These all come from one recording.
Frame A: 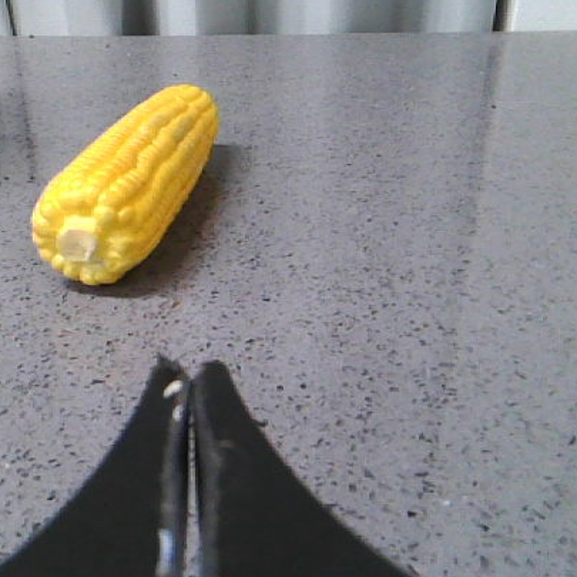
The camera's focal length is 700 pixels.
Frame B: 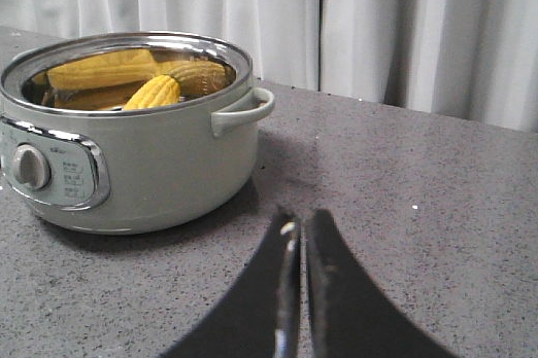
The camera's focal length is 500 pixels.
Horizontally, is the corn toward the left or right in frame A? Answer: left
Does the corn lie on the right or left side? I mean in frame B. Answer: left
